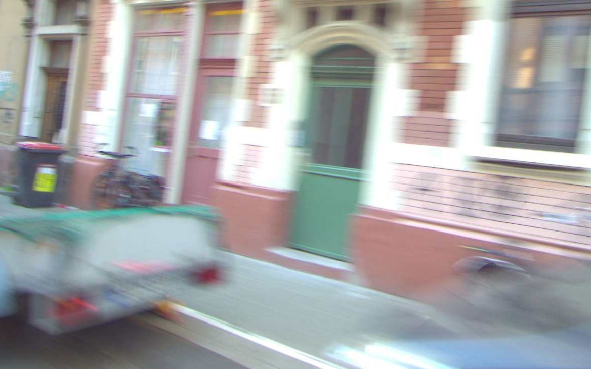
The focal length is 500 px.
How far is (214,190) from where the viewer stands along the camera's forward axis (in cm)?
792

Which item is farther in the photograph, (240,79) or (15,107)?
(15,107)

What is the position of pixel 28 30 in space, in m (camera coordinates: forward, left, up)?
(10.78, 5.48, 3.05)

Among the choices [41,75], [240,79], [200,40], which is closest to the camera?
[240,79]

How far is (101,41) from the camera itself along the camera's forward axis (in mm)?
9316

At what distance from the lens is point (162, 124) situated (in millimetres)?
8640

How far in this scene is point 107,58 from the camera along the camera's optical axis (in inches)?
361

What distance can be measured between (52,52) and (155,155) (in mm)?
3792

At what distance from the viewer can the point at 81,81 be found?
31.5 ft

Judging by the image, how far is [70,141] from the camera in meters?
9.67

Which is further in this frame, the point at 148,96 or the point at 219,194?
the point at 148,96

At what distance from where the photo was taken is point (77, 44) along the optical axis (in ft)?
31.7

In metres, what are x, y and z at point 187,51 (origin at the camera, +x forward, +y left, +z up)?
(7.98, 1.73, 2.00)

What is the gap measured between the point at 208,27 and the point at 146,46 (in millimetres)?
1804

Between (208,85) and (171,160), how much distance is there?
134cm

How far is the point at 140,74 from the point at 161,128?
1496 mm

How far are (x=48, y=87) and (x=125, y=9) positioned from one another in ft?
9.64

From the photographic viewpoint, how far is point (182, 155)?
818 centimetres

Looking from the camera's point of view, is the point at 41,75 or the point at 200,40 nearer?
the point at 200,40

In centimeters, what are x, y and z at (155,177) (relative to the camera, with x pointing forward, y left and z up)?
(798, 220, 11)

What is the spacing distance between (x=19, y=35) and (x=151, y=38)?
3908mm

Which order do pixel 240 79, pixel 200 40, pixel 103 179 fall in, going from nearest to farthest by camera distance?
pixel 240 79, pixel 200 40, pixel 103 179

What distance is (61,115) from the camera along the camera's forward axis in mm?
10451
